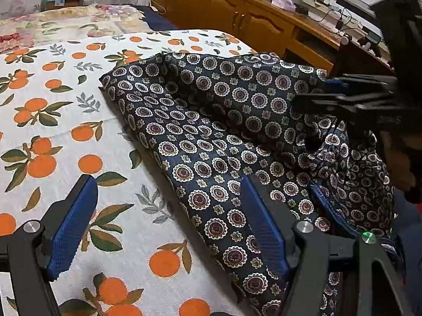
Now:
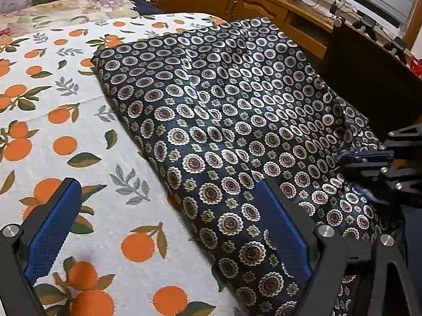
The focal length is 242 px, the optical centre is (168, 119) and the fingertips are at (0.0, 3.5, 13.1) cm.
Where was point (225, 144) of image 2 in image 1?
[234, 170]
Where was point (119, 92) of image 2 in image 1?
[137, 109]
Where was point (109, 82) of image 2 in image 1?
[126, 98]
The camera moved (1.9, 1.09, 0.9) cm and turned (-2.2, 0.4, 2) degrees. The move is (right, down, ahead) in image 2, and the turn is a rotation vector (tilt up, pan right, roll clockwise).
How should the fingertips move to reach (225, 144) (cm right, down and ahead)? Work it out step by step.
Match in image 1: (234, 170)
Lens distortion: too large to triangulate
Depth by eye ≈ 19.4 cm
Right of the camera = (x - centre x) × depth / focal length = (225 - 168) × 19.4 / 242 = 4.6 cm
Down from the camera = (y - centre y) × depth / focal length = (144 - 119) × 19.4 / 242 = 2.0 cm
From the fingertips = (right, down, depth) - fingertips = (4.6, 2.0, 19.4) - (0.0, 3.5, 13.1) = (4.6, -1.5, 6.3) cm
Is that point where the fingertips would close? no
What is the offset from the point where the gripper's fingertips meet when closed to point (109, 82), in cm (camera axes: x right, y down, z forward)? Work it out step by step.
Match in image 1: (126, 98)
Lens distortion: too large to triangulate
Depth by eye ≈ 22.8 cm
Right of the camera ≈ -5.8 cm
Down from the camera ≈ -3.6 cm
From the fingertips = (right, down, depth) - fingertips = (-5.8, -3.6, 22.8) - (0.0, 3.5, 13.1) = (-5.8, -7.1, 9.7) cm
Is that point where the fingertips would close? no
